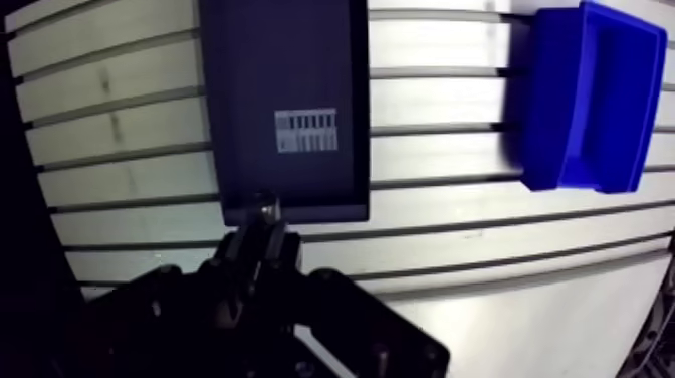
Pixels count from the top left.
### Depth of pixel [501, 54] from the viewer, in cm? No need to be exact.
30 centimetres

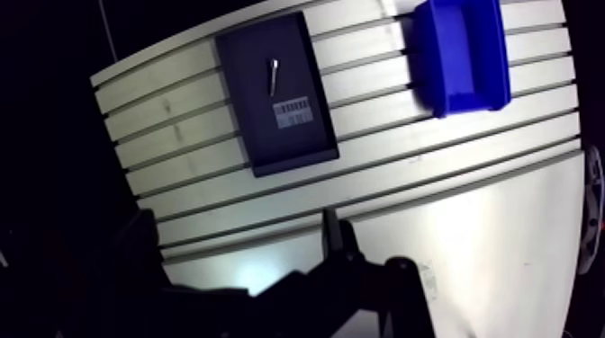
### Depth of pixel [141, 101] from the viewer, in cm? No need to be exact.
50 centimetres

